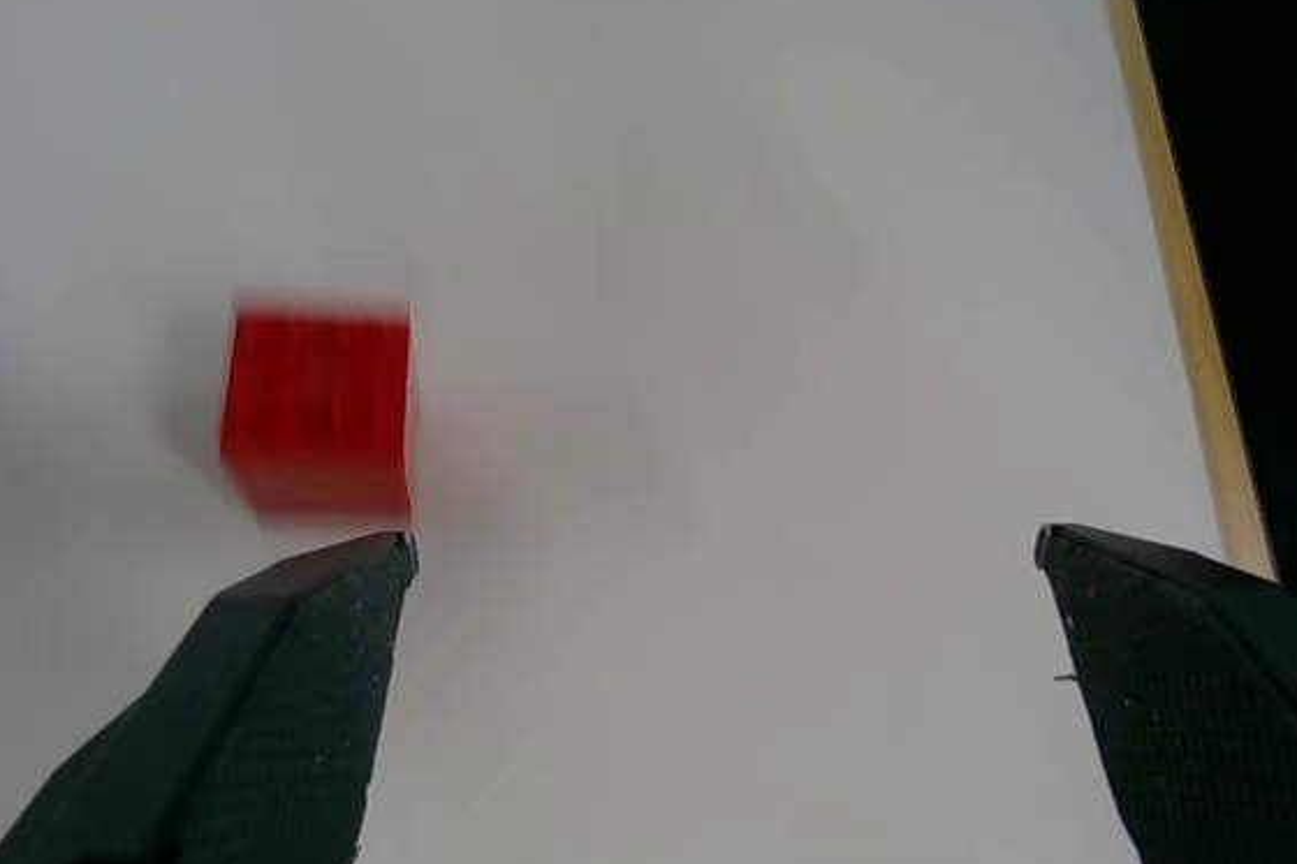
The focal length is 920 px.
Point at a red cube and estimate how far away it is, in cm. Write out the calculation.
Position in the image: (313, 411)
Edge pixels: (223, 414), (408, 417)
Span in the image = √((408 − 223)² + (417 − 414)²) = 185 px
Actual span ≈ 3.4 cm
Distance = focal length × actual span ÷ span in the image = 920 × 3.4 ÷ 185 = 16.9 cm
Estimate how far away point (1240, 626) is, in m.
0.070
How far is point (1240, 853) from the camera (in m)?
0.069
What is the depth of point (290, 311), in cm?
17.8
